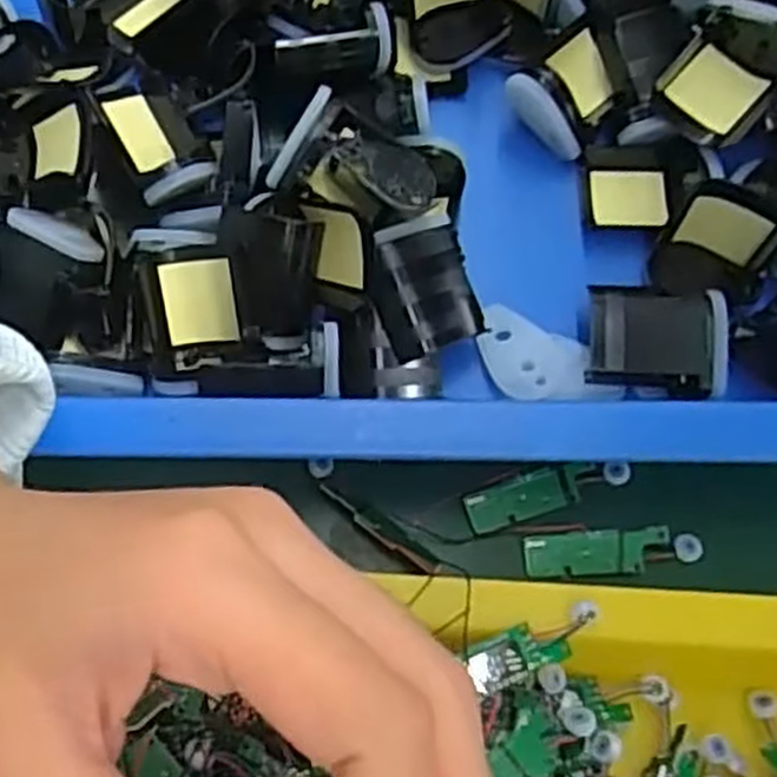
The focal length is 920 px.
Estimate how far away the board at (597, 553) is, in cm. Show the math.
Edge pixels: (522, 556), (671, 551)
Physical size: about 4.6 cm
Size in the image = sqrt((671 - 522)^2 + (556 - 551)^2) = 149 px
Distance = focal length * physical size / size in the image = 920 * 4.6 / 149 = 28.4 cm
